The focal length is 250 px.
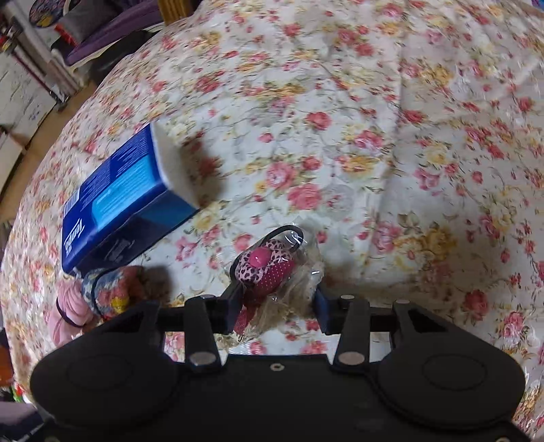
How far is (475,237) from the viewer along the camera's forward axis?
160mm

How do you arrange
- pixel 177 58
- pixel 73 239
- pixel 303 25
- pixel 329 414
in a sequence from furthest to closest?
pixel 177 58 → pixel 303 25 → pixel 73 239 → pixel 329 414

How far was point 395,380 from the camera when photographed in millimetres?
45

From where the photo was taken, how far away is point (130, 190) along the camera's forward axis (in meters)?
0.181

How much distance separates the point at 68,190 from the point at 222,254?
31.3cm

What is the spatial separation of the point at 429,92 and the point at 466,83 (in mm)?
72

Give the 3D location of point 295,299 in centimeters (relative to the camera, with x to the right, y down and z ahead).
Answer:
(0.8, 3.8, 12.4)

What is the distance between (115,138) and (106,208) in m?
0.196

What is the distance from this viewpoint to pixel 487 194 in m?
0.172

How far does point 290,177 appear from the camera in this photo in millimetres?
211

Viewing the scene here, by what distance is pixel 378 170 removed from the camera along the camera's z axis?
19.4 centimetres

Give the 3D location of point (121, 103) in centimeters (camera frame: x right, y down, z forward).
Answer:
(-27.1, -20.8, 34.2)

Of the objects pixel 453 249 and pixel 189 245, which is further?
pixel 189 245

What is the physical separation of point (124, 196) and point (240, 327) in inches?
5.61

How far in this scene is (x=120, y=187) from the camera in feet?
0.608

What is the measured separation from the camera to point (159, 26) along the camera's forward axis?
33.85 inches

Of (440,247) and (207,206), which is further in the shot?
(207,206)
